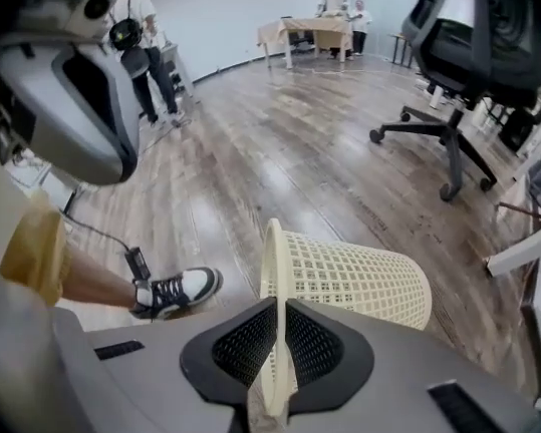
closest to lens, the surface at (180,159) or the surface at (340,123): The surface at (340,123)
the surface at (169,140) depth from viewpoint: 1.07 m
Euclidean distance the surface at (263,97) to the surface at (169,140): 0.86 m
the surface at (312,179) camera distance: 0.53 m
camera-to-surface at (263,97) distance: 1.10 m
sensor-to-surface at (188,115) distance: 1.33 m
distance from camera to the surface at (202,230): 0.52 m
